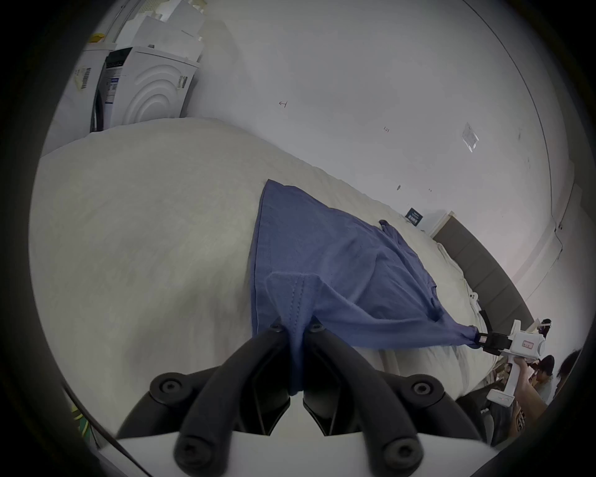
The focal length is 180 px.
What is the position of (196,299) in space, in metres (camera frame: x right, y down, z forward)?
(-0.107, 0.063, 0.159)

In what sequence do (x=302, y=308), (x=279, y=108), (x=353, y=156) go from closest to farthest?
(x=302, y=308) < (x=279, y=108) < (x=353, y=156)

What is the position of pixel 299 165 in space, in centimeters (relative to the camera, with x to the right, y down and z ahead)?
(0.6, -34.3, 78.2)

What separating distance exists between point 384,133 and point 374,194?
45.1 cm

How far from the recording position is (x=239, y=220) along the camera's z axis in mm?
284

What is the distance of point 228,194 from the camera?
32.1cm

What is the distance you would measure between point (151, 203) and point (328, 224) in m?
0.358

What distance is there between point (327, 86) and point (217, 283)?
3.827 ft

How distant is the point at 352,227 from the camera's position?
0.451 m

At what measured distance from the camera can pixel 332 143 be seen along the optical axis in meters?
1.002

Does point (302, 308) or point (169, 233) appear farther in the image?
point (169, 233)

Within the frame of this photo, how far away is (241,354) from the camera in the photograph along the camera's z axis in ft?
0.211

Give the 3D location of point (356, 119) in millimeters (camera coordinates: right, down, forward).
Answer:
(366, -749, 903)

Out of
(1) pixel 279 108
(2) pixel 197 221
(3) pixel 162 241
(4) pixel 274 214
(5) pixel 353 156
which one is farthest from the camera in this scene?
(5) pixel 353 156

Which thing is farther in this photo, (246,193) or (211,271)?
(246,193)

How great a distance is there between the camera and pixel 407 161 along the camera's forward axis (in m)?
1.033

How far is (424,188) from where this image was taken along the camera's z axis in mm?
1133

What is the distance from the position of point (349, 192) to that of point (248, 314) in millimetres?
806

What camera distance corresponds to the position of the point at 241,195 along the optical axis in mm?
341

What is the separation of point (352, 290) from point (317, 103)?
1076 mm

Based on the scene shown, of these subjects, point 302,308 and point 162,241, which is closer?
point 302,308

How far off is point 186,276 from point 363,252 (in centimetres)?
34.0

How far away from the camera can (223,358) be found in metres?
0.130
